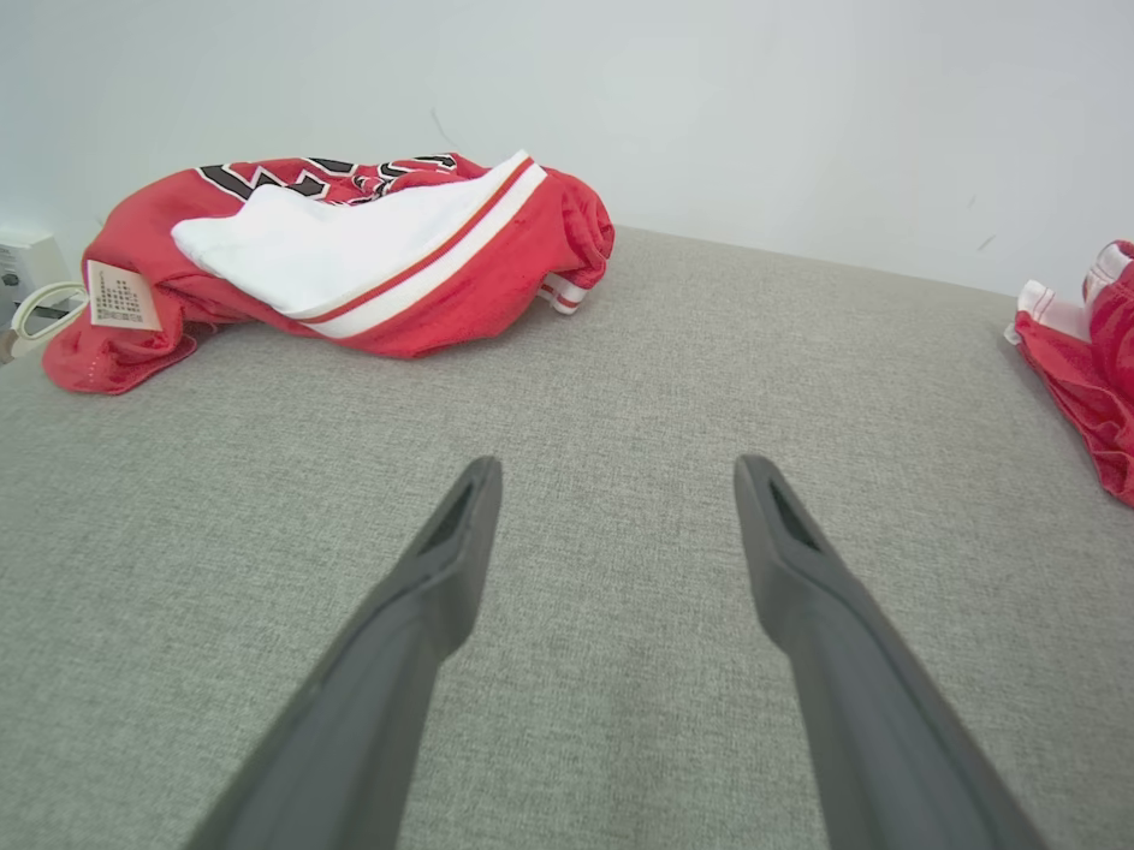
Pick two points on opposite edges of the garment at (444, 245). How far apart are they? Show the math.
Real size ≈ 21.4 cm
Edges: (146, 281), (611, 225)
Size in the image = √((611 − 146)² + (281 − 225)²) = 468 px
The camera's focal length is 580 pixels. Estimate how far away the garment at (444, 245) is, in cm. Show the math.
Depth = focal length × real size ÷ size in the image = 580 × 21.4 ÷ 468 = 26.5 cm
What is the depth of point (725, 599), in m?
0.180
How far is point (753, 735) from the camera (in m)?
0.155
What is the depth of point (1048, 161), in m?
0.514
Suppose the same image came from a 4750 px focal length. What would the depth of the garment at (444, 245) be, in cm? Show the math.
Depth = focal length × real size ÷ size in the image = 4750 × 21.4 ÷ 468 = 217.2 cm
